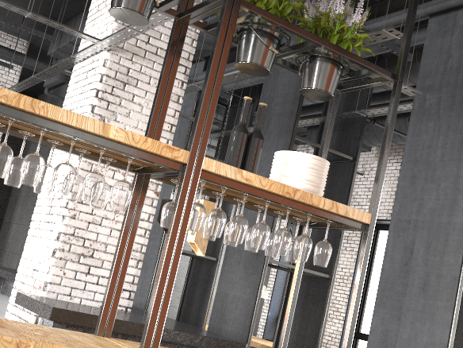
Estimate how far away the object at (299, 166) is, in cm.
416.9
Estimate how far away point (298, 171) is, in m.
4.144
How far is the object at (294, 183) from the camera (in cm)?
415.3
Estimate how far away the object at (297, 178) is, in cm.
415.9
